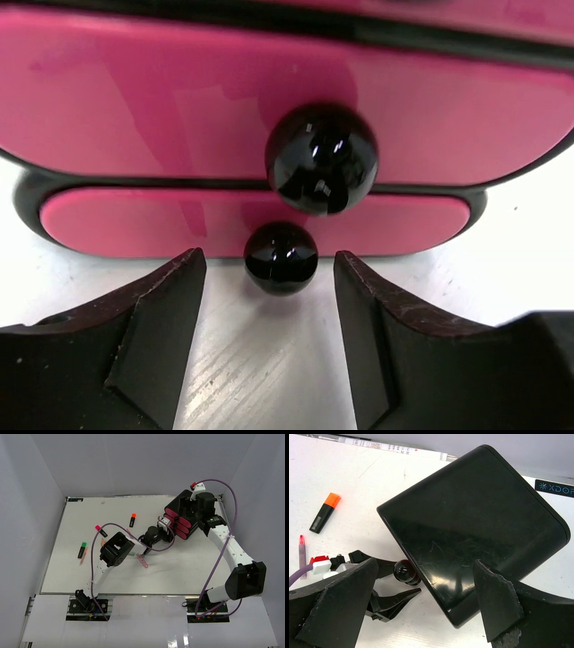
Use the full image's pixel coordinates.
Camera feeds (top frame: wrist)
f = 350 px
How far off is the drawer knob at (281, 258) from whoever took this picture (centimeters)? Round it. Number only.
13
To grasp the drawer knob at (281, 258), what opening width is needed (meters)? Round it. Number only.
0.03
